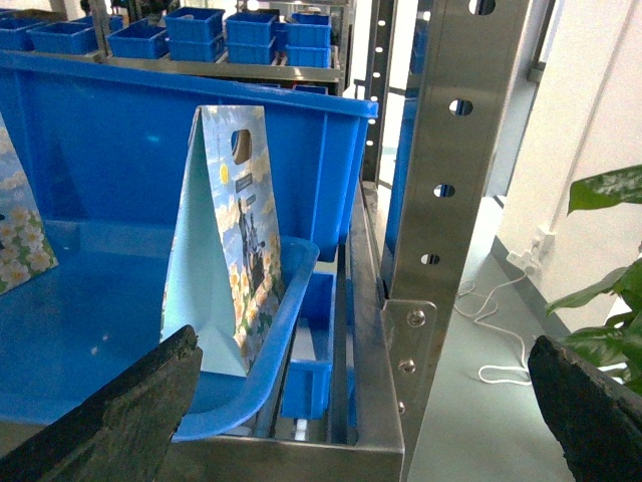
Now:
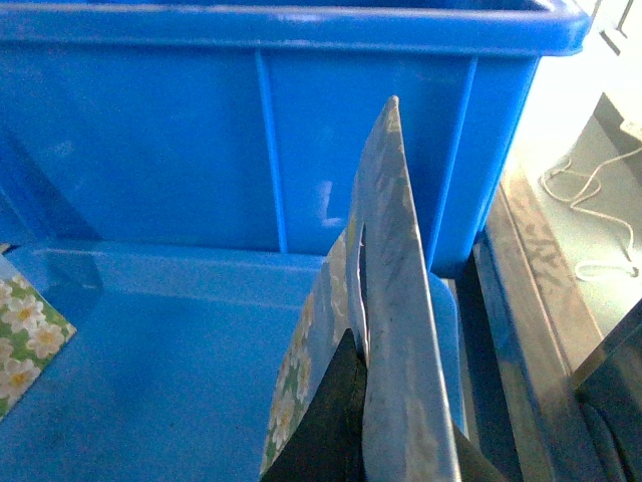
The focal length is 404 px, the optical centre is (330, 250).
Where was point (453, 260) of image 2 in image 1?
[326, 243]
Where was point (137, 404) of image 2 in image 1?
[100, 297]
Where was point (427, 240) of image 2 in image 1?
[308, 224]
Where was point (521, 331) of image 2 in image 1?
[356, 267]
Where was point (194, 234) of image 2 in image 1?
[158, 213]
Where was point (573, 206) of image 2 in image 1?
[476, 321]
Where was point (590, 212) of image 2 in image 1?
[490, 326]
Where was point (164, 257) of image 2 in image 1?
[133, 226]
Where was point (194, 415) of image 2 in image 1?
[140, 303]
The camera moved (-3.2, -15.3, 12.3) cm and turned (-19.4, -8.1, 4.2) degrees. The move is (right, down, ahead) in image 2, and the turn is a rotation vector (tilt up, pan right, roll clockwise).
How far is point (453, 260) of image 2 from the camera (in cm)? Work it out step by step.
Same point in image 1: (326, 243)
Lens distortion: small
Without the rotation = (326, 243) rotated by (19.4, 8.1, -4.2) degrees = (380, 97)
Parallax in y = 97 - 260 = -163 px
Pixels from centre = 97 - 250 = -153 px
Depth = (focal length * move down - pixels from centre * move ahead) / parallax = (404 * (-15.3) - (-153) * 12.3) / (-163) = (-6181.2 - (-1881.9)) / (-163) = -4299.3 / (-163) = 26.4 cm
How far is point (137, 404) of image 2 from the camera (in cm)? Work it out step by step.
Same point in image 1: (100, 297)
Lens distortion: small
Without the rotation = (100, 297) rotated by (19.4, 8.1, -4.2) degrees = (167, 174)
Parallax in y = 174 - 404 = -230 px
Pixels from centre = 174 - 250 = -76 px
Depth = (focal length * move down - pixels from centre * move ahead) / parallax = (404 * (-15.3) - (-76) * 12.3) / (-230) = (-6181.2 - (-934.8)) / (-230) = -5246.4 / (-230) = 22.8 cm
